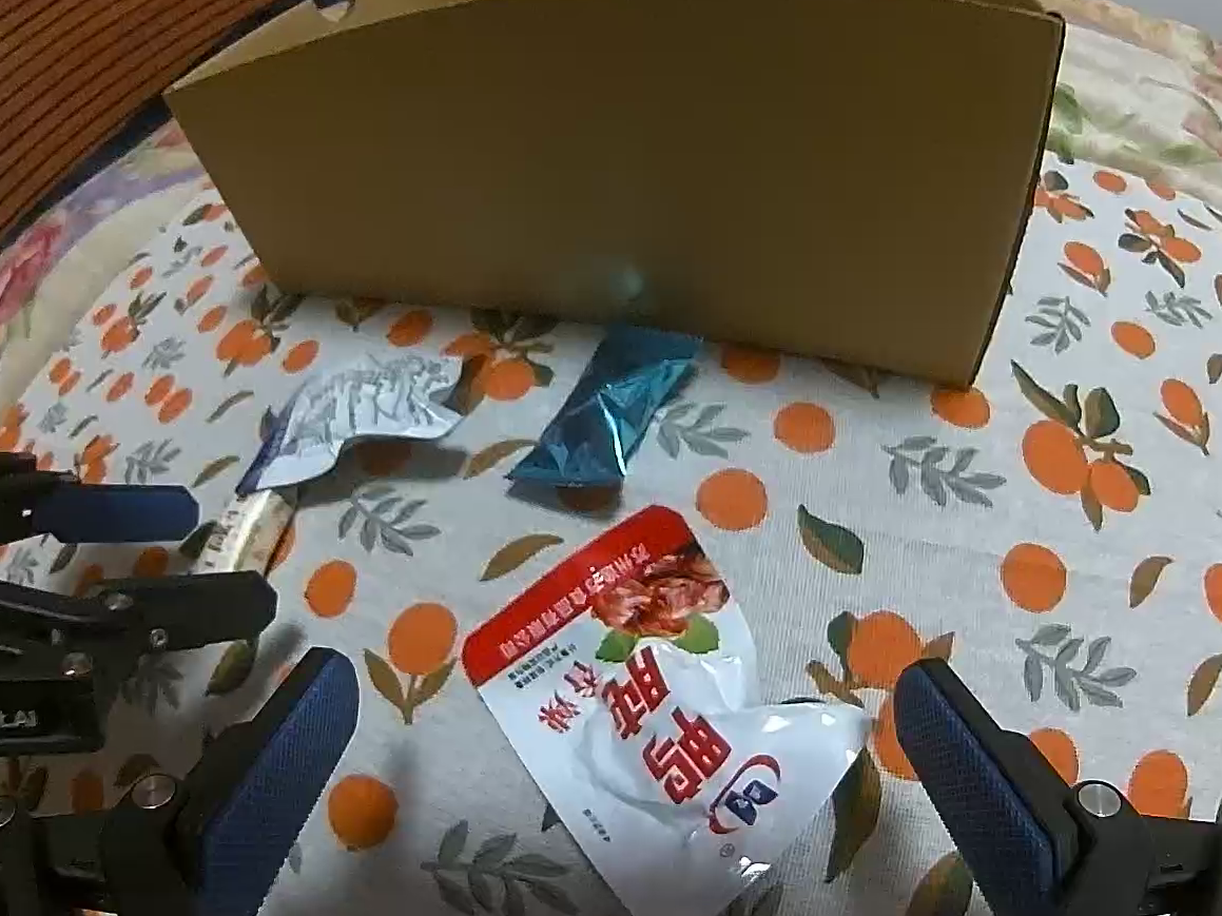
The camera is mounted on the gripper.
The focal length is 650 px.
Comparing the red-white pouch and the teal packet, the physically smaller object is the teal packet.
To bring the orange-print cloth at [1131, 534] to the horizontal middle of the image, push it to the left.
In this shot, the vertical image direction of the box at [734, 120] with respect to the orange-print cloth at [1131, 534] is up.
The horizontal direction the box at [734, 120] must move in the image to reach the orange-print cloth at [1131, 534] is right.
In the frame, the orange-print cloth at [1131, 534] relative to the teal packet is on the right.
The photo shows the red-white pouch, relative to the orange-print cloth at [1131, 534], on the left.
The orange-print cloth at [1131, 534] is the target; the vertical direction the red-white pouch needs to travel in the image is up.
